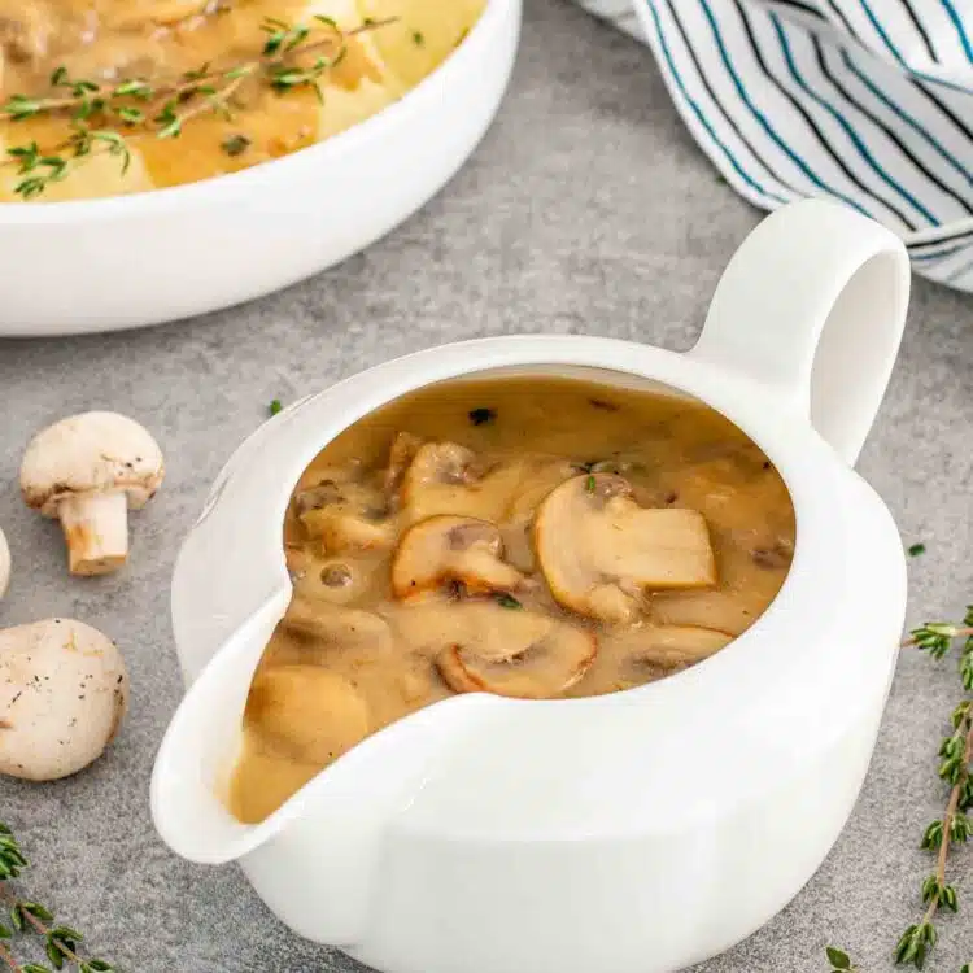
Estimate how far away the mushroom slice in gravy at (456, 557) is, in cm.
71.8
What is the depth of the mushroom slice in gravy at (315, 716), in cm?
70.0
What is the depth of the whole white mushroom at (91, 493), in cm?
83.7
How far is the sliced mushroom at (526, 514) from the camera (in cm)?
73.3
